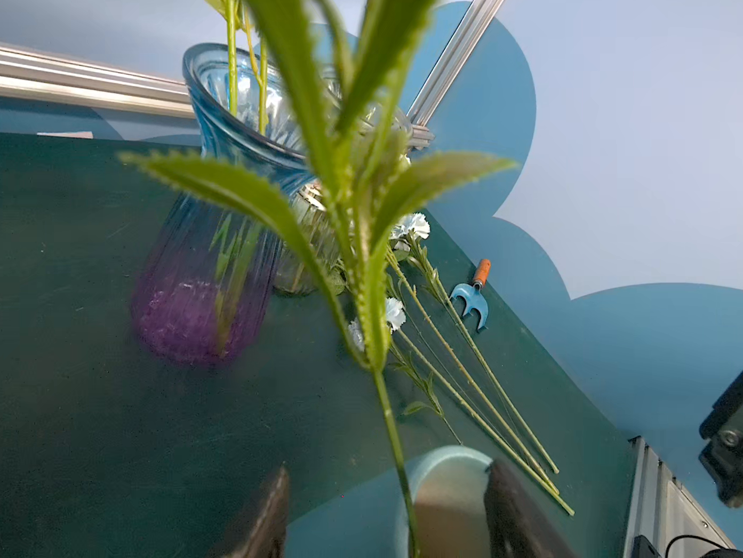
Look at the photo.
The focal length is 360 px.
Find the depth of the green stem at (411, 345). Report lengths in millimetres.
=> around 457 mm
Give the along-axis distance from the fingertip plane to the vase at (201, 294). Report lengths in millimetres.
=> around 157 mm
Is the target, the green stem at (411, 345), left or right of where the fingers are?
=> right
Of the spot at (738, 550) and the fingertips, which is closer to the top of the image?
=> the fingertips
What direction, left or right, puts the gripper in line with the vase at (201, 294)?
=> left
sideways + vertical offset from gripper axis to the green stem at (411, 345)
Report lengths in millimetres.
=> right: 29 mm, then down: 209 mm
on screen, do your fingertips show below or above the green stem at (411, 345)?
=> below
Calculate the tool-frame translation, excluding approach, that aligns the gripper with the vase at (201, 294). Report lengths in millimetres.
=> left: 134 mm, then down: 48 mm
